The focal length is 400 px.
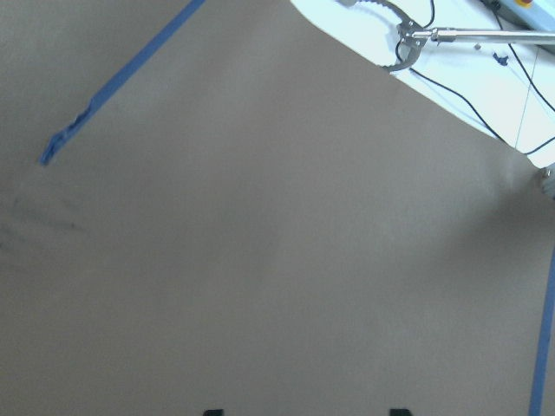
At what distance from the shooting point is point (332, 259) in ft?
1.001

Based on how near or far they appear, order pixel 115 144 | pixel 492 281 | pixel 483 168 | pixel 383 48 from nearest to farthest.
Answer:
pixel 115 144 → pixel 492 281 → pixel 483 168 → pixel 383 48

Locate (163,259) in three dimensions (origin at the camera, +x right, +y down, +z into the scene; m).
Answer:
(-0.077, 0.033, 0.271)

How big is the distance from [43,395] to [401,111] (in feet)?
1.171

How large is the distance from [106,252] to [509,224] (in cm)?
33.9

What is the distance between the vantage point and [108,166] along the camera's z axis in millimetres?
286

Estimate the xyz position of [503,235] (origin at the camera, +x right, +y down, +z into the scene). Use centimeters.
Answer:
(20.1, 2.2, 36.0)

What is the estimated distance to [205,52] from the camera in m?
0.348

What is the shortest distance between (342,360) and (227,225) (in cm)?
12.3

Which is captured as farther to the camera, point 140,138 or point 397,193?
point 397,193

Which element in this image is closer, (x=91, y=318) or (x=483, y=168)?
(x=91, y=318)

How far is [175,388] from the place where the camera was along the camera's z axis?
24.3 centimetres

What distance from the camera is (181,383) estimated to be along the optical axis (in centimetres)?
24.5

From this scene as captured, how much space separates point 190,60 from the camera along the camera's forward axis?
34.1 cm

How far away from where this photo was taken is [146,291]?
0.260 metres

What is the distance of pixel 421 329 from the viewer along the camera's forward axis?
302 millimetres

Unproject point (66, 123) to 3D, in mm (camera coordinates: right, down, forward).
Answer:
(-152, -63, 290)

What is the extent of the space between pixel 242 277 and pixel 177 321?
0.052 meters

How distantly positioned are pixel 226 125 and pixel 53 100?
0.127 m

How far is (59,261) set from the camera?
0.253m

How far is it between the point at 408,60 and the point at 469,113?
0.383 feet

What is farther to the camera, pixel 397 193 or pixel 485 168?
pixel 485 168

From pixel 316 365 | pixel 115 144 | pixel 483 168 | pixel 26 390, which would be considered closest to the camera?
pixel 26 390
